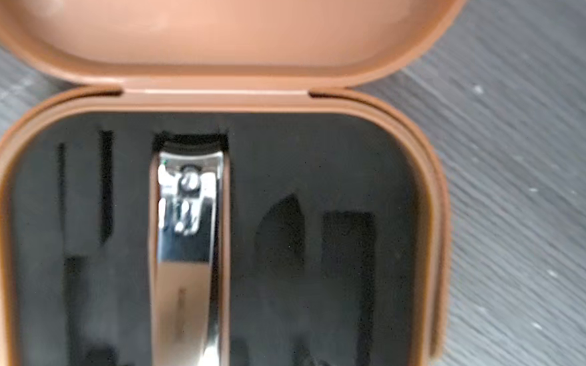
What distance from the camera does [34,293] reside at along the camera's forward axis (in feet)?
0.334

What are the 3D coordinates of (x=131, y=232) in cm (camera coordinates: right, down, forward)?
(-3.8, 1.0, 10.1)

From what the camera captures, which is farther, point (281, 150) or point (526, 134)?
point (526, 134)

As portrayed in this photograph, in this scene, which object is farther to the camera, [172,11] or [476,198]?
[476,198]

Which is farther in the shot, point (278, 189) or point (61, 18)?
point (278, 189)

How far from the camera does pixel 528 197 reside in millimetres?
133

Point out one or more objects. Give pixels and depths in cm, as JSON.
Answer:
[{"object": "brown clipper", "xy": [188, 279], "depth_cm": 10.1}]

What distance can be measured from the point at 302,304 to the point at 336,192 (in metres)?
0.027

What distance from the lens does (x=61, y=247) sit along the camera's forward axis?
101 millimetres

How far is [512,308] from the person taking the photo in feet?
0.463

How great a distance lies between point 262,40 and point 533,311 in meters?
0.109

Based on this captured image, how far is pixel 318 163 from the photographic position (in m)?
0.103

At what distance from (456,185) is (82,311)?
0.101 m

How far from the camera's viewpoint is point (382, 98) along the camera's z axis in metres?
0.120

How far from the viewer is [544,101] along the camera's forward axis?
0.126 m

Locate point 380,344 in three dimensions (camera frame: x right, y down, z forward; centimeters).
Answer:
(2.0, 3.6, 11.8)

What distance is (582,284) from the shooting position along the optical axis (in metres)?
0.142

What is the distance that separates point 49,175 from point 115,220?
0.017 m
